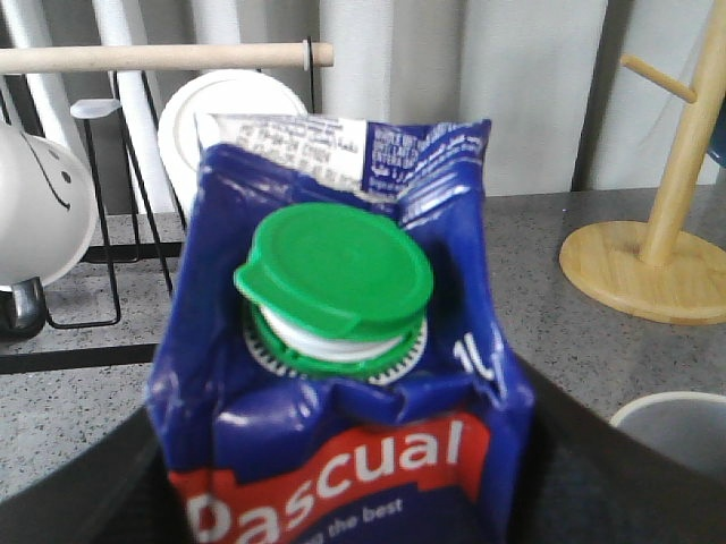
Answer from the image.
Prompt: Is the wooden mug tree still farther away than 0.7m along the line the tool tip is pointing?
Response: no

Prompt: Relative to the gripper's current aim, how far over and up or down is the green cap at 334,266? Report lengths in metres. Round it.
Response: left: 0.00 / up: 0.04

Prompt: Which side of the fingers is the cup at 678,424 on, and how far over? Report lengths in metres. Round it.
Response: right: 0.12

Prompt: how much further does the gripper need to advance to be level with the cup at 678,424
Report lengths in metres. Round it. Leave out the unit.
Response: 0.07

